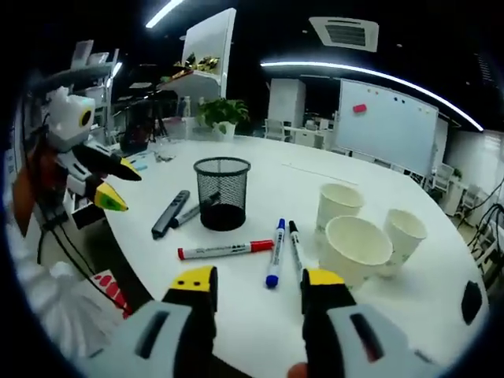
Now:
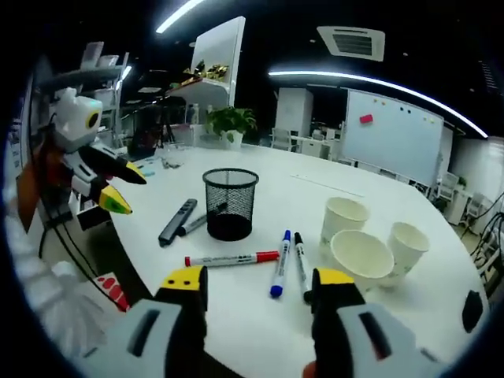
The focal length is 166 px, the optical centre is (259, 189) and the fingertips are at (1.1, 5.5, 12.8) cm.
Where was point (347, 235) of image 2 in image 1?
[342, 220]
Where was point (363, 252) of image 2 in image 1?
[359, 238]
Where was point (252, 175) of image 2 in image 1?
[244, 163]
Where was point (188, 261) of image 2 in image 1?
[181, 253]
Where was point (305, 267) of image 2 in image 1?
[301, 255]
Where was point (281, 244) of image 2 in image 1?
[275, 233]
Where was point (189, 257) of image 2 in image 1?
[182, 249]
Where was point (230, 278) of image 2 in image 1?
[224, 268]
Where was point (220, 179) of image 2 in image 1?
[212, 167]
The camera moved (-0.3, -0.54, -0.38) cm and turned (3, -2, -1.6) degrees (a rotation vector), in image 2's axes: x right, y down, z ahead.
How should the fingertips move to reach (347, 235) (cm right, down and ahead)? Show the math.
In image 1: (342, 220)
Lens distortion: too large to triangulate
Estimated depth: about 16.2 cm
Right of the camera: about 9.9 cm
Down from the camera: about 5.1 cm
Offset = (right, down, depth) - fingertips = (9.9, 5.1, 16.2) - (1.1, 5.5, 12.8) = (8.8, -0.4, 3.4) cm
Would closing now pinch that exact spot? no
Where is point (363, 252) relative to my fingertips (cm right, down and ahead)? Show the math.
In image 1: (359, 238)
Lens distortion: too large to triangulate
Estimated depth: about 15.7 cm
Right of the camera: about 12.3 cm
Down from the camera: about 7.4 cm
Offset = (right, down, depth) - fingertips = (12.3, 7.4, 15.7) - (1.1, 5.5, 12.8) = (11.2, 1.9, 2.9) cm
Would closing now pinch that exact spot? no
